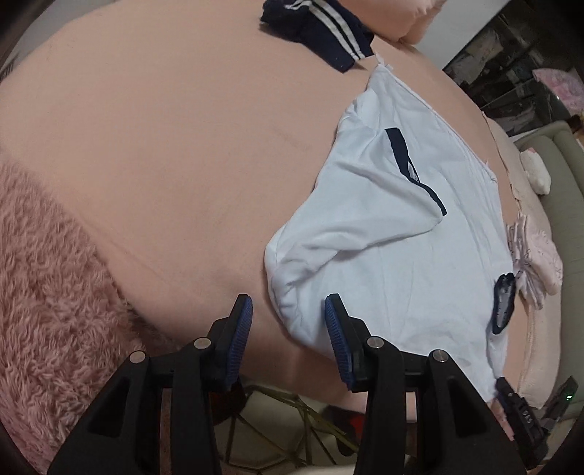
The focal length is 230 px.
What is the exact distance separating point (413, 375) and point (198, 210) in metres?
0.149

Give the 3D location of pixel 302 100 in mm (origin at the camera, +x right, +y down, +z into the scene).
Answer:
(17, -160, 212)

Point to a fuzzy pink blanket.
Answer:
[43,292]

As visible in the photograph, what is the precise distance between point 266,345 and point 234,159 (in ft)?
0.440

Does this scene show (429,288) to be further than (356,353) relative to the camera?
Yes

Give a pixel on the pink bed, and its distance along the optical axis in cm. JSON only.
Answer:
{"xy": [164, 128], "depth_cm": 15.4}

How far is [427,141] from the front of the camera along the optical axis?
26.1 centimetres

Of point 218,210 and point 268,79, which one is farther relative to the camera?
point 268,79

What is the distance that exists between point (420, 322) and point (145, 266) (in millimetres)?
211

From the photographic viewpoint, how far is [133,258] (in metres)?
0.119

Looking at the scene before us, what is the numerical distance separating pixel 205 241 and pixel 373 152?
0.515 feet

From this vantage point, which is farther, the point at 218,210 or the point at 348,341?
the point at 218,210

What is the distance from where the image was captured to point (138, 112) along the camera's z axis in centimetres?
15.1

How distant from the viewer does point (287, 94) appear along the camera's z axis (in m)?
0.210

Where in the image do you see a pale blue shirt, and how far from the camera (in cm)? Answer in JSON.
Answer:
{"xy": [394, 255], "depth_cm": 16.8}

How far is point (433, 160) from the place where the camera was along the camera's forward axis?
0.827 feet

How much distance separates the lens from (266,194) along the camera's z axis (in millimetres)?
160

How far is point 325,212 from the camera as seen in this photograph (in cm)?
15.0

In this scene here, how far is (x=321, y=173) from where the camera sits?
0.168 m

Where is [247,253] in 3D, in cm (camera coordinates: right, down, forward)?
(-2.5, 0.5, 14.3)
